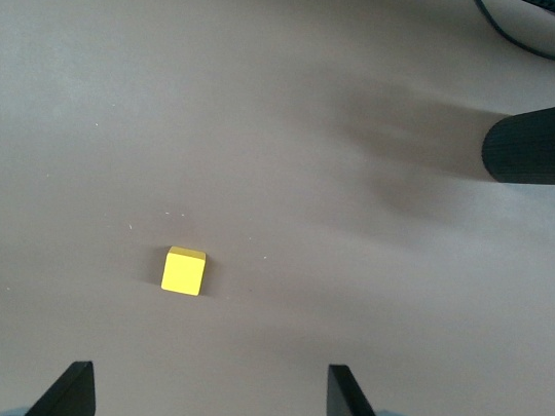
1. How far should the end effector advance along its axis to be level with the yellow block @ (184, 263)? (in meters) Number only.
0.352
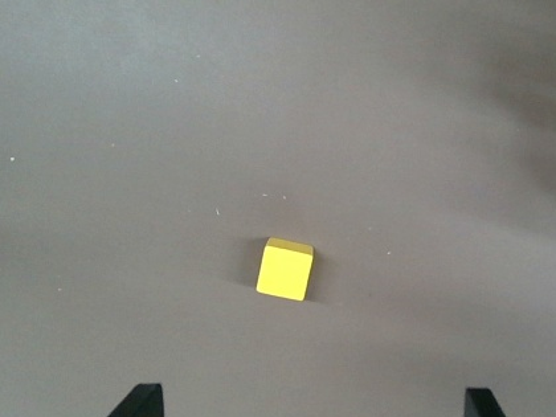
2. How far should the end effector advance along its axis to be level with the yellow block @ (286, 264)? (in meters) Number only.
0.355
